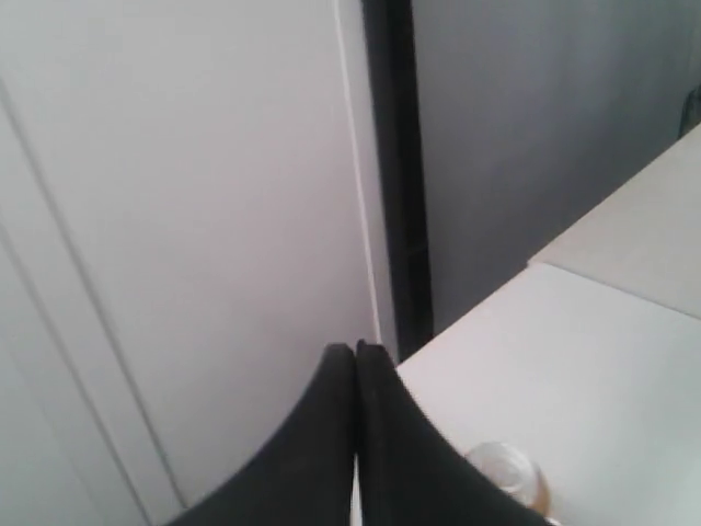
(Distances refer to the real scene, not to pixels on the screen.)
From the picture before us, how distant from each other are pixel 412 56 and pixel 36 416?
32.16 inches

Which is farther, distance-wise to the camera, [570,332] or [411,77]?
[411,77]

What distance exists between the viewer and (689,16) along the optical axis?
1.74 m

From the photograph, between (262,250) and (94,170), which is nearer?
(94,170)

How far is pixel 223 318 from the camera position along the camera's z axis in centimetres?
89.9

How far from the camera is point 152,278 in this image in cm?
79.6

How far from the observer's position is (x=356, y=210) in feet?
3.41

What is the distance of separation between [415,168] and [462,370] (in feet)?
1.71

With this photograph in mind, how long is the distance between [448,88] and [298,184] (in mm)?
370

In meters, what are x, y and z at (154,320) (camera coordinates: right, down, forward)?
(-0.292, 0.123, 0.817)

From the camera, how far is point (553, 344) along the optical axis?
0.65 metres

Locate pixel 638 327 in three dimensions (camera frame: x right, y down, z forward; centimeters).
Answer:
(34.9, 10.6, 65.6)

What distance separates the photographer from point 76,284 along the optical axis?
722mm

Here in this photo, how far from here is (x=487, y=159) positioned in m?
1.21

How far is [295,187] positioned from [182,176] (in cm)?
20.5

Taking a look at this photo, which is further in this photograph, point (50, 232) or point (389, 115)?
point (389, 115)

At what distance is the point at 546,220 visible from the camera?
147.3 centimetres

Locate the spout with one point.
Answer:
(503, 470)
